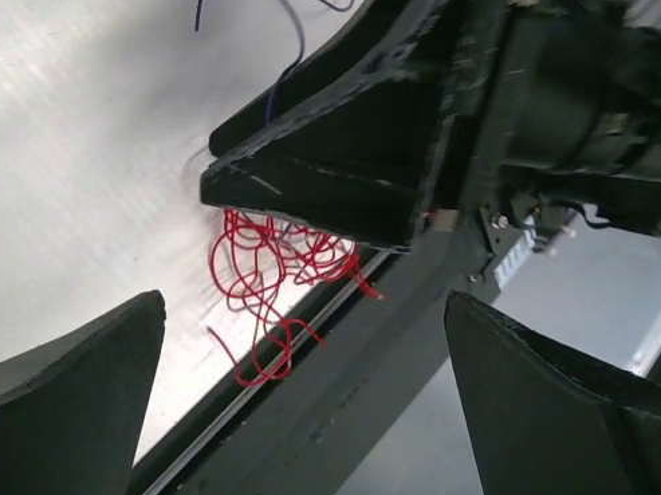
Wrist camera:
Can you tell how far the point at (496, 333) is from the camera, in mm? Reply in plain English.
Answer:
110 millimeters from the camera.
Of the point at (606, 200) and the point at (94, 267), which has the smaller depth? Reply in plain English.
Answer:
The point at (94, 267) is closer.
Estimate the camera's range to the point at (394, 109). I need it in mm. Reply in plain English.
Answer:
Roughly 165 millimeters.
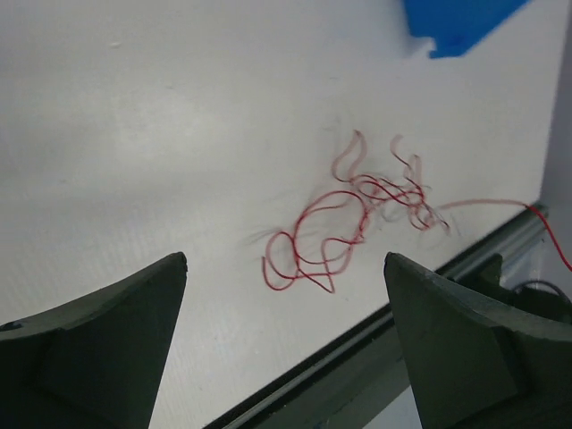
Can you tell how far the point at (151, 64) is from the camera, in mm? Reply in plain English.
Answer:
212 millimeters from the camera.
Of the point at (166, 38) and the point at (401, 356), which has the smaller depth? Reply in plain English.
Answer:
The point at (166, 38) is closer.
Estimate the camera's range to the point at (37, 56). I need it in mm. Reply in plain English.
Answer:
Roughly 179 millimeters.
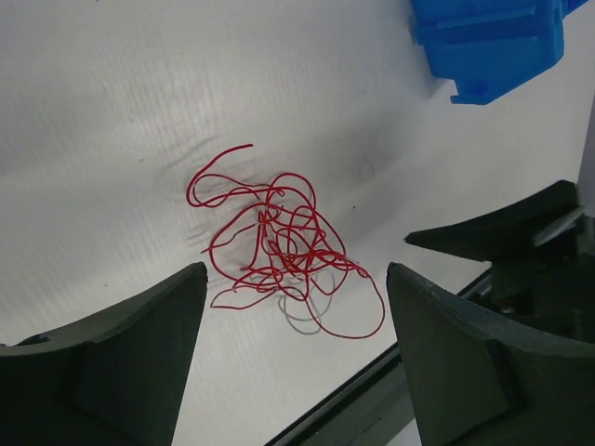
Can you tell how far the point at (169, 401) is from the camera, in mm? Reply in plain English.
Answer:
109 millimeters from the camera.
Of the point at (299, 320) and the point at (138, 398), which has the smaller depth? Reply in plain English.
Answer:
The point at (138, 398) is closer.
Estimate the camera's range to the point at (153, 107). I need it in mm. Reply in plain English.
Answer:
Roughly 215 millimeters.
